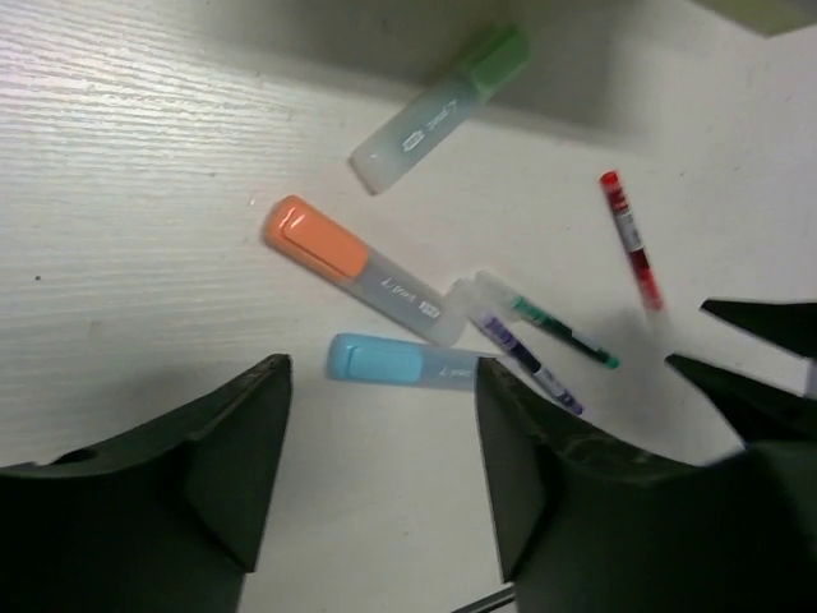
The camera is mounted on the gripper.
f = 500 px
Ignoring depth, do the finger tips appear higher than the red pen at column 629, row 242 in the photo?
no
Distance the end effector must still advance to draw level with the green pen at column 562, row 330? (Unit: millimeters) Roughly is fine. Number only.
113
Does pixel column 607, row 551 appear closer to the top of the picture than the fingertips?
no
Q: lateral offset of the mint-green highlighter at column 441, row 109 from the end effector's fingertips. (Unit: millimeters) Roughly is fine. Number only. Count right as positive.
25
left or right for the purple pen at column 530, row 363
right
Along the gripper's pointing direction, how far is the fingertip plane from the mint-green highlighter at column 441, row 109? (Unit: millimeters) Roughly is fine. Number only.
150
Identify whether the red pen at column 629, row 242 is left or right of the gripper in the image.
right
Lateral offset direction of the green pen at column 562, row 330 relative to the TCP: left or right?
right
